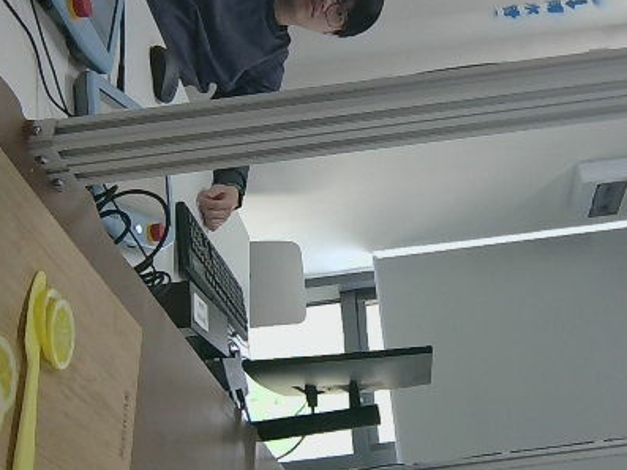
nearer the camera, the surface at column 283, row 150 or the surface at column 220, row 455 = surface at column 283, row 150
the surface at column 321, row 93 depth from viewpoint (millimeters) = 617
nearest pick (the surface at column 100, row 363, the surface at column 59, row 29) = surface at column 100, row 363
viewer distance to the surface at column 89, row 85 (millimeters) = 1018
range to the surface at column 112, row 115 (millimeters) = 649
